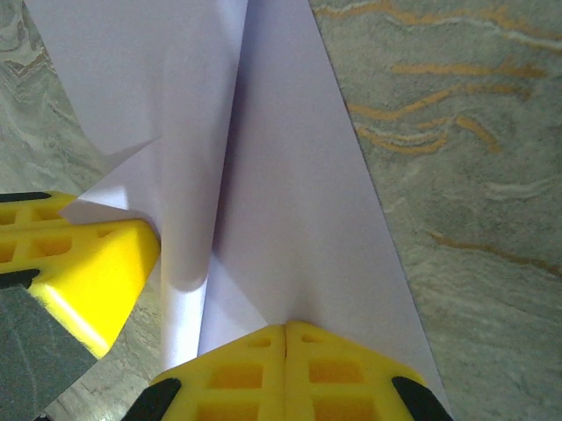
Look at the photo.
Is the spot at (164,296) nearer to the camera than the spot at (370,367), or the other way round? The spot at (370,367), it seems.
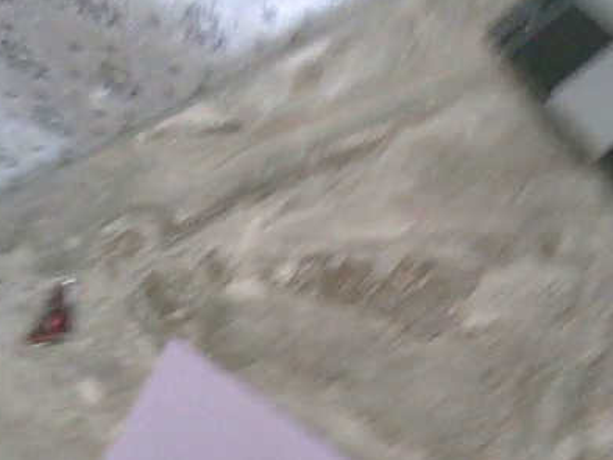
Is the spot at (323,403) nearer to the camera than the spot at (25,236), or the other way round? The spot at (323,403), it seems.
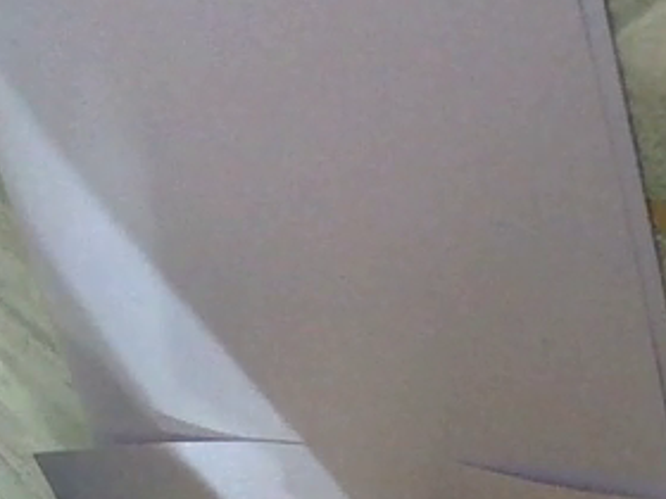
Is the spot at (198,257) nearer to the camera than the spot at (495,184), or the other way round? The spot at (495,184), it seems.
